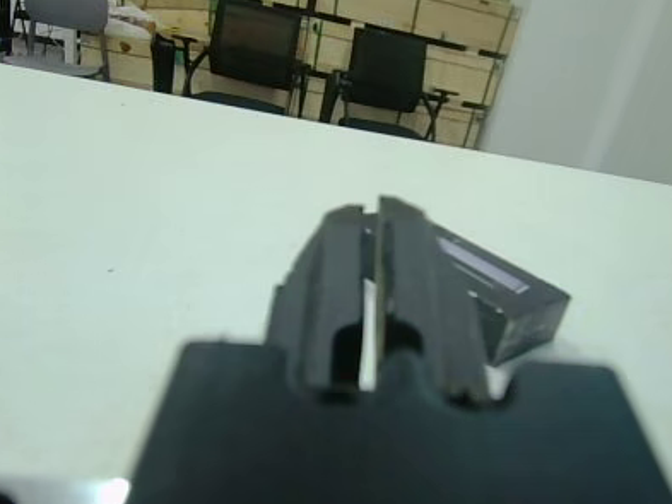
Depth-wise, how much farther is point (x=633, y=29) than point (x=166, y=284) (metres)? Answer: 2.22
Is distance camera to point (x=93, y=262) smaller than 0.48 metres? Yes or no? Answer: yes
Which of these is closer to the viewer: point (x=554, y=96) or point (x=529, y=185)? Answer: point (x=529, y=185)
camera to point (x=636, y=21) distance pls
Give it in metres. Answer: 2.44
